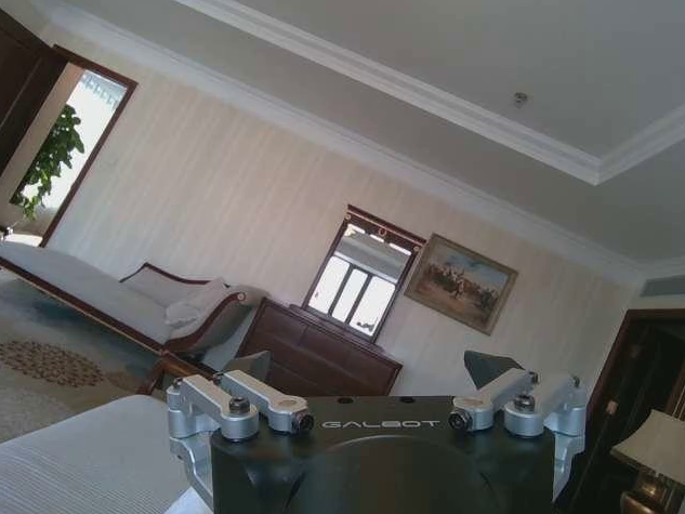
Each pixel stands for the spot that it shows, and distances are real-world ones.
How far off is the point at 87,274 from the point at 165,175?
1093 millimetres

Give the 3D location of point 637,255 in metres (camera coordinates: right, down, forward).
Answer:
(2.418, -0.009, 3.457)

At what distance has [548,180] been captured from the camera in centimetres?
298.1

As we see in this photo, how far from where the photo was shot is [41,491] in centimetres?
90.2

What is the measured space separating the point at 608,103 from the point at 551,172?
692mm

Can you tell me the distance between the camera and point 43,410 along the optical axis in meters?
2.01

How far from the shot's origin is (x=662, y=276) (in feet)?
10.86

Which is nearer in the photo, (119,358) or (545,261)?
(119,358)

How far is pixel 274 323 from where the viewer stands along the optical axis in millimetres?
3209

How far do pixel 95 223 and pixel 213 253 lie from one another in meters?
1.13

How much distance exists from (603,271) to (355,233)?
215.3 cm

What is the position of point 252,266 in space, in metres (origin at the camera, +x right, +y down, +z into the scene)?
(-0.789, 0.087, 3.761)

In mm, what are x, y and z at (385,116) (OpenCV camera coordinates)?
(321, -1044, 3179)

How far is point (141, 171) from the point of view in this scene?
3909mm

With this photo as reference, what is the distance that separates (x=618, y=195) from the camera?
2752 mm

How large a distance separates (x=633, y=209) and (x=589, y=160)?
477 mm

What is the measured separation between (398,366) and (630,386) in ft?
6.07

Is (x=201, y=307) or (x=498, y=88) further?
(x=201, y=307)

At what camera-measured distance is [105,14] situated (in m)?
3.76

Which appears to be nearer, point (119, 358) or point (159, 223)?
point (119, 358)

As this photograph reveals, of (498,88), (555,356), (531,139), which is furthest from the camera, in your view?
(555,356)

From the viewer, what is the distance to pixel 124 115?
3.98 m

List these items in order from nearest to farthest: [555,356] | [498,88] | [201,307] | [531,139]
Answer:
1. [498,88]
2. [531,139]
3. [201,307]
4. [555,356]
